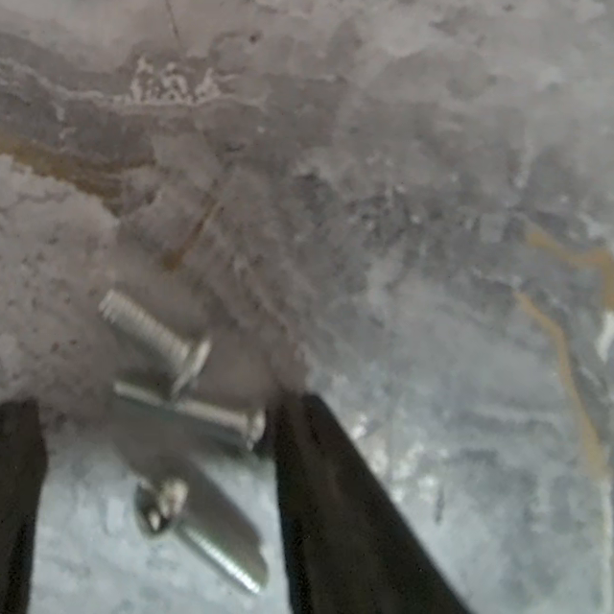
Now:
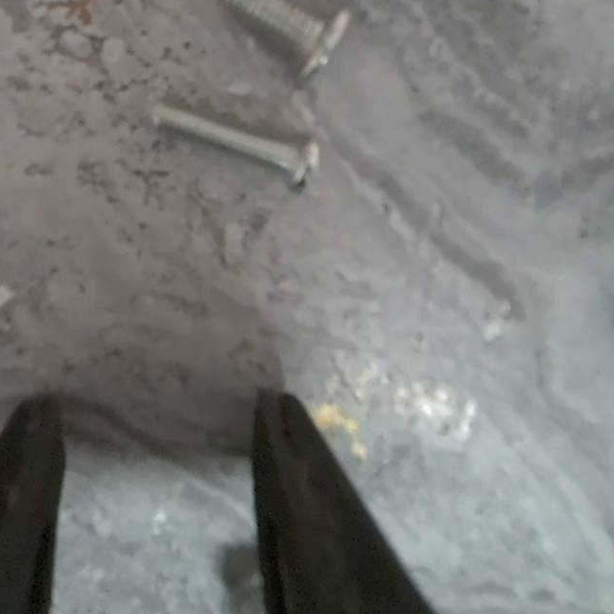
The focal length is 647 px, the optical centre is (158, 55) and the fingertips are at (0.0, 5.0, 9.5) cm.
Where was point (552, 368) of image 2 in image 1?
out of view
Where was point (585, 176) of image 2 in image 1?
[439, 467]
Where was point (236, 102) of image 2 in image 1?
[117, 396]
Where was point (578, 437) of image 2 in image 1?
out of view
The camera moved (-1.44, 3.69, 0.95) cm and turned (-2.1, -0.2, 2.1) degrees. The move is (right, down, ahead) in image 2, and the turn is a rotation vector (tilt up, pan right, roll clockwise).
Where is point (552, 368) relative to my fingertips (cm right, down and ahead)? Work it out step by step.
Match in image 1: out of view, so can't triangulate
Estimated depth ≈ 9.4 cm
Right of the camera ≈ 5.7 cm
Down from the camera ≈ 4.3 cm
From the fingertips = (right, down, depth) − fingertips = (5.7, 4.3, 9.4) − (0.0, 5.0, 9.5) = (5.7, -0.7, -0.1) cm
If I closed now, would that point be between the fingertips? no
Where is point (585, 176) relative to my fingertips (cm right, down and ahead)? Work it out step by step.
Match in image 1: (439, 467)
Lens distortion: small
Without the rotation = (439, 467) rotated by (2.1, 0.2, -2.1) degrees = (450, 425)
Parallax in y = 425 − 176 = 249 px
Pixels from centre = 425 − 55 = 370 px
Depth = (focal length × move down − pixels from centre × move ahead) / parallax = (647 × 3.69 − 370 × 0.95) / 249 = (2387.43 − 351.5) / 249 = 2035.93 / 249 = 8.2 cm
Right of the camera = (x − centre x) × depth / focal length = (585 − 158) × 8.2 / 647 = 5.4 cm
Down from the camera = (y − centre y) × depth / focal length = (176 − 55) × 8.2 / 647 = 1.5 cm
From the fingertips = (right, down, depth) − fingertips = (5.4, 1.5, 8.2) − (0.0, 5.0, 9.5) = (5.4, -3.5, -1.3) cm
If I closed now, would that point be between the fingertips? no
